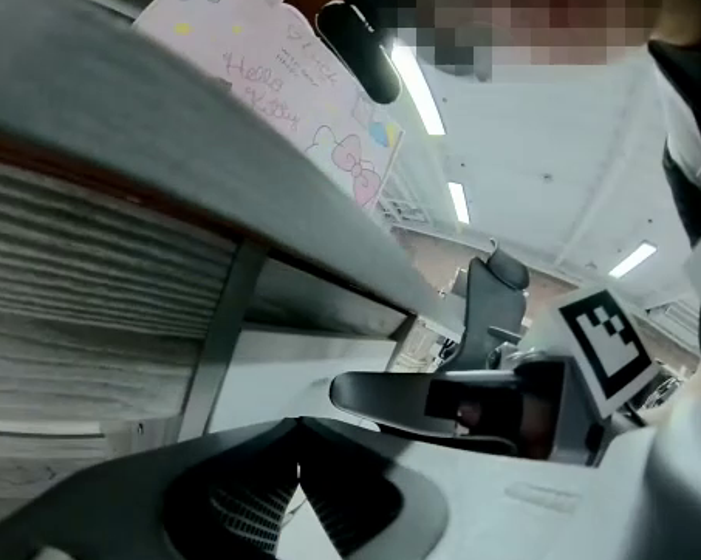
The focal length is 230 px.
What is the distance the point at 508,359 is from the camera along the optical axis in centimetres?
13.7

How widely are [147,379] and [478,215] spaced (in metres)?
5.11

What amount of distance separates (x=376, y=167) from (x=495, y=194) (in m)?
4.01

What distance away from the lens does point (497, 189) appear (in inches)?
130.03

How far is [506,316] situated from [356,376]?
1.27m

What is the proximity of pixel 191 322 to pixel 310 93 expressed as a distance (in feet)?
0.94

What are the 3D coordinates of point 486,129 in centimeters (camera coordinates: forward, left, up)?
(234.5, -159.3, 170.7)

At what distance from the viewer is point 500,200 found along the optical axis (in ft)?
11.50

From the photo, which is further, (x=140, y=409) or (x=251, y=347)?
(x=251, y=347)

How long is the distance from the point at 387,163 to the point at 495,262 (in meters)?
1.03

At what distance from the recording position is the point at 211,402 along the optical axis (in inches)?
3.00

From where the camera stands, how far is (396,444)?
7.5cm

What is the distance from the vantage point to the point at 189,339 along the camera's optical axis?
0.200ft

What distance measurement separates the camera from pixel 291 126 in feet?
0.75

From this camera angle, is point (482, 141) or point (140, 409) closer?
point (140, 409)

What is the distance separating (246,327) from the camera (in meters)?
0.09

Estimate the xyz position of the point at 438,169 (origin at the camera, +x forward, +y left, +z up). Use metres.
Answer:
(3.555, -1.424, 1.741)

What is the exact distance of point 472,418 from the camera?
97 mm

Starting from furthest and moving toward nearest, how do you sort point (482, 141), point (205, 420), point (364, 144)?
1. point (482, 141)
2. point (364, 144)
3. point (205, 420)

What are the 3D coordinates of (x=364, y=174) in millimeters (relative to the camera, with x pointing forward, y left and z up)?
(325, -23, 151)

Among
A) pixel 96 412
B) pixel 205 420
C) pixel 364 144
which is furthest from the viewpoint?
pixel 364 144

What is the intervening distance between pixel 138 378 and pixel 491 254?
1325 millimetres

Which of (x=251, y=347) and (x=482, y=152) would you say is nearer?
(x=251, y=347)
